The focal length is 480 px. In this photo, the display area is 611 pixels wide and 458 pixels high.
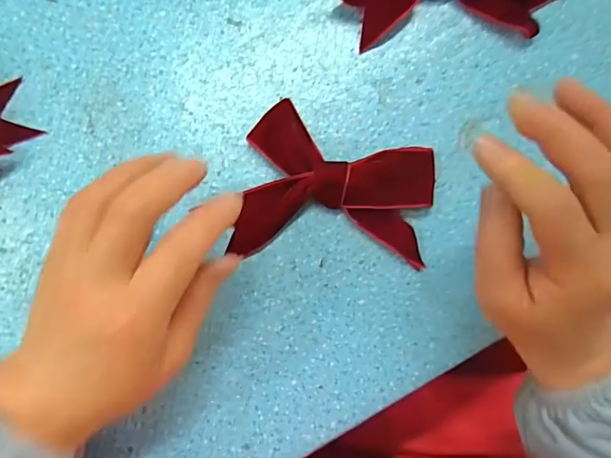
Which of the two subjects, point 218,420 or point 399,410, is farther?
point 399,410

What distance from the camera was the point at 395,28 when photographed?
31.8 cm

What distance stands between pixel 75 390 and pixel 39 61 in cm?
21.0

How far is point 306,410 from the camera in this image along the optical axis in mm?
287

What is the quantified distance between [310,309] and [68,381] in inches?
5.40

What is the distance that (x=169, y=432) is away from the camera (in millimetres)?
282

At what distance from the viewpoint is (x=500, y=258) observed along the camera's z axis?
22.7 centimetres

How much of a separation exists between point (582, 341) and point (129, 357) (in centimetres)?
21.1

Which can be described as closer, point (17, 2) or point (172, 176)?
point (172, 176)

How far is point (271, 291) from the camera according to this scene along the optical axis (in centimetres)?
29.4

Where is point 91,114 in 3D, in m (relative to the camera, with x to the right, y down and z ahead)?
(-0.133, -0.072, 0.301)

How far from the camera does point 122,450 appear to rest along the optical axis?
10.97 inches

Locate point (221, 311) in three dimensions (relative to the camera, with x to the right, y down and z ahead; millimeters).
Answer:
(-51, 50, 291)

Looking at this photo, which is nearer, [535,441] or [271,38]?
[535,441]

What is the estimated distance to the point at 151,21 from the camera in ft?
1.018

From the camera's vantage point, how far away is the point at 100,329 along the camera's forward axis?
0.667 feet

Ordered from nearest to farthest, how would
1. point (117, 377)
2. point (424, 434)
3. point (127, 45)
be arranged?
point (117, 377), point (127, 45), point (424, 434)

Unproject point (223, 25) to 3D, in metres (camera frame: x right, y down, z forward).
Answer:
(-0.053, -0.132, 0.312)

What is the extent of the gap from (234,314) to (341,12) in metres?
0.206

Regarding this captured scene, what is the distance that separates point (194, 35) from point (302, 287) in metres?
0.175

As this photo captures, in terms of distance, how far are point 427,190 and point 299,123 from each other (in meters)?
0.091

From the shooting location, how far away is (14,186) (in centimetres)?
29.3

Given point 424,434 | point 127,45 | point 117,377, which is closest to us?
point 117,377
